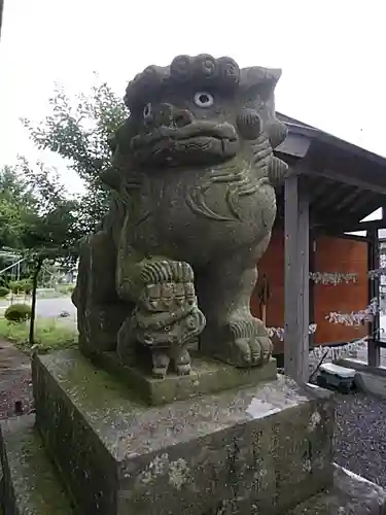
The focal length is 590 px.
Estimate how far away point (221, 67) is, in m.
1.615
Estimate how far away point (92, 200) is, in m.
6.000
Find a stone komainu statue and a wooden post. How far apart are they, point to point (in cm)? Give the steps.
Stone komainu statue: pixel (184, 218), depth ~ 164.4 cm
Wooden post: pixel (296, 280), depth ~ 417.1 cm
Offset across the image ~ 80.4 cm
Depth offset = 417.1 - 164.4 = 252.7 cm
Straight-line distance = sqrt(offset across the image**2 + depth offset**2) = sqrt(80.4**2 + 252.7**2) = 265.2 cm
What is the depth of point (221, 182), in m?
1.643
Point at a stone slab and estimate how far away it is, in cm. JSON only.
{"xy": [189, 383], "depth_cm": 159.3}
